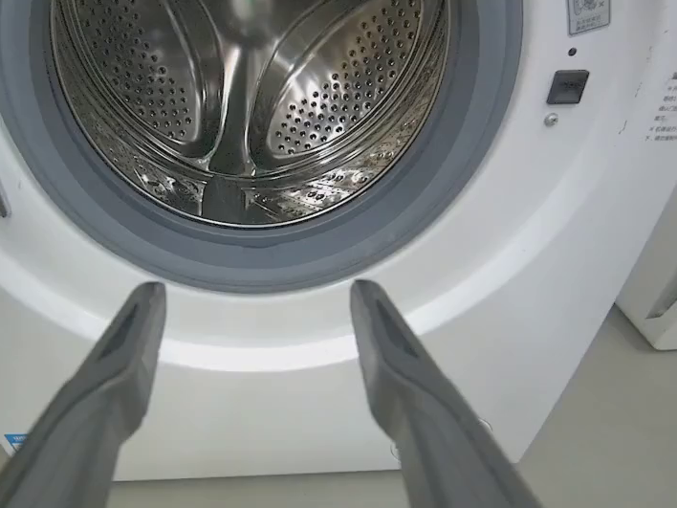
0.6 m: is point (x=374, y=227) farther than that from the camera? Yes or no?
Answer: No.
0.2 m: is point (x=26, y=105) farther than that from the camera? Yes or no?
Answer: Yes.
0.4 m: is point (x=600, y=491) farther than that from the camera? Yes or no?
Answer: Yes.
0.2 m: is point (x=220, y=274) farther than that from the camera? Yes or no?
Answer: Yes.
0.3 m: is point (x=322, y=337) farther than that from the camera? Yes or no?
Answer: Yes.
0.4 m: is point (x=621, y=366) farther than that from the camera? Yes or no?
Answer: Yes.
